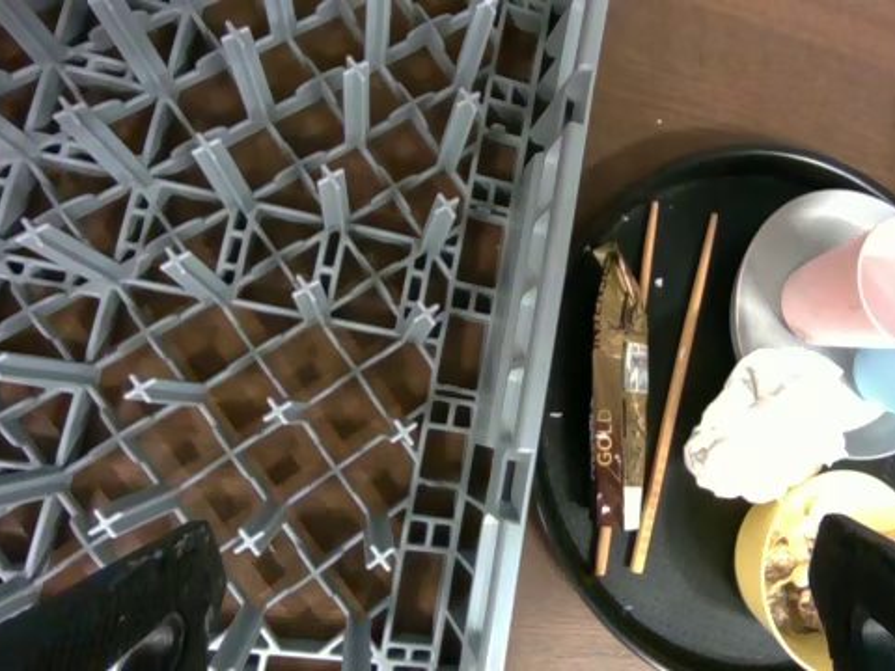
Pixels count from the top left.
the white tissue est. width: 2.9 inches
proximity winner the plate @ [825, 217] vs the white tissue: the white tissue
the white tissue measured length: 4.2 inches
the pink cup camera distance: 13.5 inches
